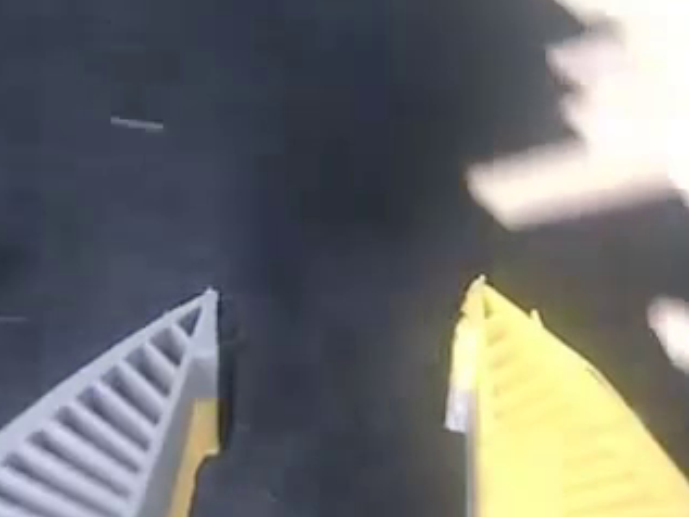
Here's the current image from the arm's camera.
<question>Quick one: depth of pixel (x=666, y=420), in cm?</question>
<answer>Depth: 15.7 cm.</answer>
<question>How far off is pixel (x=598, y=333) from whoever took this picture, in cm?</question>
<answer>15.2 cm or so.</answer>
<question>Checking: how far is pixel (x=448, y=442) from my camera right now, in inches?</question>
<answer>Approximately 6.2 in.</answer>
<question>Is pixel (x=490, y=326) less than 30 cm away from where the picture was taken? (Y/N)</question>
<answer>Y</answer>
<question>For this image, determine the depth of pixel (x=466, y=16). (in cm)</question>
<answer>Around 13.8 cm.</answer>
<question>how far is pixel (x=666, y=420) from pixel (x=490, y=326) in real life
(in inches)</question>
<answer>1.9 in or so.</answer>
